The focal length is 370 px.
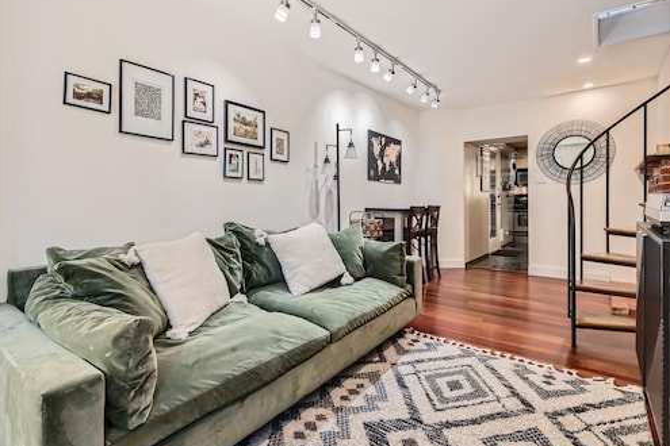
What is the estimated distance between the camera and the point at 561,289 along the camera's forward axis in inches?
173

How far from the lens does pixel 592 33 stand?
3076 millimetres

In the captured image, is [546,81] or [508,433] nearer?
[508,433]

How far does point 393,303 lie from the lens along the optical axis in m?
2.65

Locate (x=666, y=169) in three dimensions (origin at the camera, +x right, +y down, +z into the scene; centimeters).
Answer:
(272, -45, 311)

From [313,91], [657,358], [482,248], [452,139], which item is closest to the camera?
[657,358]

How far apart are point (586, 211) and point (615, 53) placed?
80.6 inches

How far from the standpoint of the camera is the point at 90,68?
195 cm

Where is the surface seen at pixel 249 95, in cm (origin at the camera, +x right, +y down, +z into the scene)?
(-69, -104, 289)

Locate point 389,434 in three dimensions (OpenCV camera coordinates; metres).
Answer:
(0.24, 0.94, 1.72)

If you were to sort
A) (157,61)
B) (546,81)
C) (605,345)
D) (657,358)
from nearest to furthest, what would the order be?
1. (657,358)
2. (157,61)
3. (605,345)
4. (546,81)

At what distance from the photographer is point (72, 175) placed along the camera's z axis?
191cm

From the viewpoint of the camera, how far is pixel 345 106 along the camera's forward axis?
4.03m

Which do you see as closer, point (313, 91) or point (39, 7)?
point (39, 7)

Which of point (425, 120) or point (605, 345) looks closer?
point (605, 345)

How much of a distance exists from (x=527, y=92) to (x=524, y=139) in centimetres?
92

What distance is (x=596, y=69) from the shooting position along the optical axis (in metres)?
3.98

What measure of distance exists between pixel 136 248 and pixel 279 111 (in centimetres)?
181

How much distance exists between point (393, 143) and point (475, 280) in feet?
6.83

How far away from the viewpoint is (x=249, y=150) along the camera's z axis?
9.55 ft

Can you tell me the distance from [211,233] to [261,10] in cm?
166

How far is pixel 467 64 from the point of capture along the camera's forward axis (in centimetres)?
373

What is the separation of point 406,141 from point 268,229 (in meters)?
3.00
